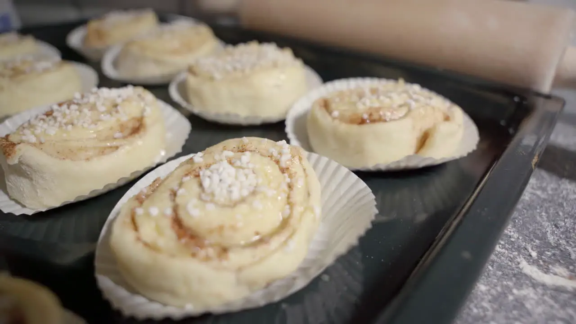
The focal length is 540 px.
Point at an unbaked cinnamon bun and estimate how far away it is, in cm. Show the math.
Position in the image: (219, 224)
Endpoints: (122, 272), (316, 177)
Apparent size = sqrt((316 - 122)^2 + (272 - 177)^2) = 216 px
Actual size ≈ 7.4 cm
Distance = focal length * actual size / apparent size = 540 * 7.4 / 216 = 18.5 cm
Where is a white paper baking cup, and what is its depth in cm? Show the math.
Position in the image: (322, 247)
Endpoints: (99, 286), (375, 208)
Apparent size = sqrt((375 - 99)^2 + (286 - 208)^2) = 287 px
Actual size ≈ 10.4 cm
Distance = focal length * actual size / apparent size = 540 * 10.4 / 287 = 19.6 cm
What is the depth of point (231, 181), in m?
0.196
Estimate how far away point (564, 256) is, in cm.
21.3
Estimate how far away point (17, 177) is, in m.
0.226
